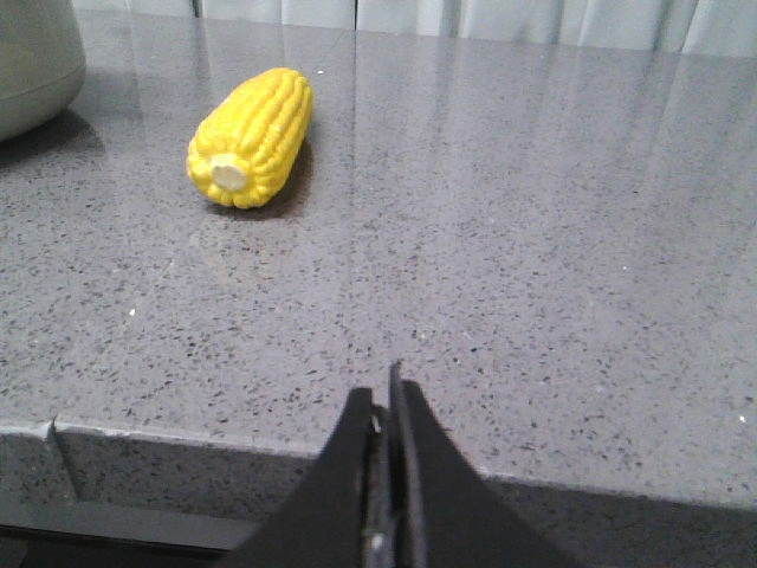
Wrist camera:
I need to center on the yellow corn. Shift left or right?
left

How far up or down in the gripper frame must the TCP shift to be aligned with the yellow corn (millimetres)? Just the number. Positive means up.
+29

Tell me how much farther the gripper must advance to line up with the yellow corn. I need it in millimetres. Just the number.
185

